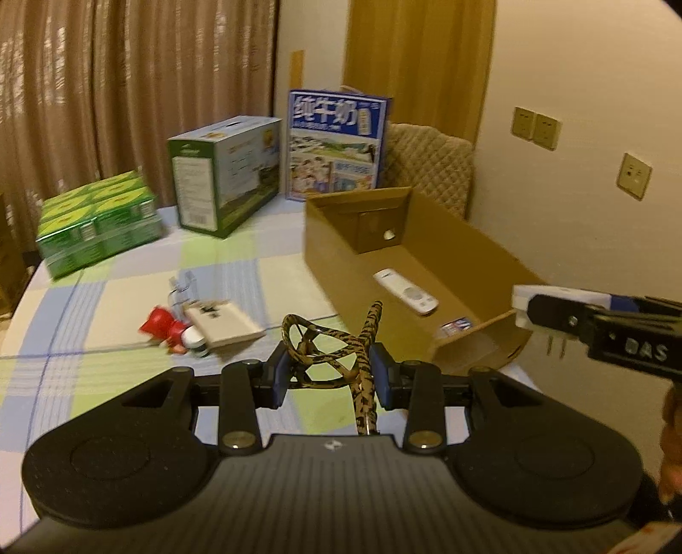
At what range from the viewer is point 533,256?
2.679 ft

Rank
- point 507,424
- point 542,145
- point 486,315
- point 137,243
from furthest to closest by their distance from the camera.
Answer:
point 542,145, point 137,243, point 486,315, point 507,424

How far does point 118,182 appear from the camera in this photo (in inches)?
23.65

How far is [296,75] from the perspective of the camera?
958mm

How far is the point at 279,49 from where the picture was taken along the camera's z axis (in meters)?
1.16

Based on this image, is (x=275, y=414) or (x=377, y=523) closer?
(x=377, y=523)

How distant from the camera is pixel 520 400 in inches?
2.89

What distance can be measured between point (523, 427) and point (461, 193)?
0.98 metres

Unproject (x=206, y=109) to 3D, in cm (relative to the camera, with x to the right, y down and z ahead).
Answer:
(-58.4, -74.9, 125.5)

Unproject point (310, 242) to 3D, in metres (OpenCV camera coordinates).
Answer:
(-0.037, -0.047, 0.516)

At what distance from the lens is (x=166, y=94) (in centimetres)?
115.7

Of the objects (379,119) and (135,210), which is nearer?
(135,210)

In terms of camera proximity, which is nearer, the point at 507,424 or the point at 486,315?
the point at 507,424

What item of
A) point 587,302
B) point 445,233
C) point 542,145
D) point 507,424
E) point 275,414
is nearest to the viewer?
point 507,424

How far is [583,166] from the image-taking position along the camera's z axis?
60.0cm

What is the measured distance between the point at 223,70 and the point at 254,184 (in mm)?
926

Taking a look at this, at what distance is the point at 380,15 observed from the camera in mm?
602

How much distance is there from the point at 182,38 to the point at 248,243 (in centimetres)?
117.4

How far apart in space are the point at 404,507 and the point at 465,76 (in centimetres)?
104.9

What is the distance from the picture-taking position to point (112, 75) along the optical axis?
948 mm

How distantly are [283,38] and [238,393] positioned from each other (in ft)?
4.75

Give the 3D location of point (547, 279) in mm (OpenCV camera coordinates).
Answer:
(626, 22, 777)

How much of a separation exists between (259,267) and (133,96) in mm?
1212
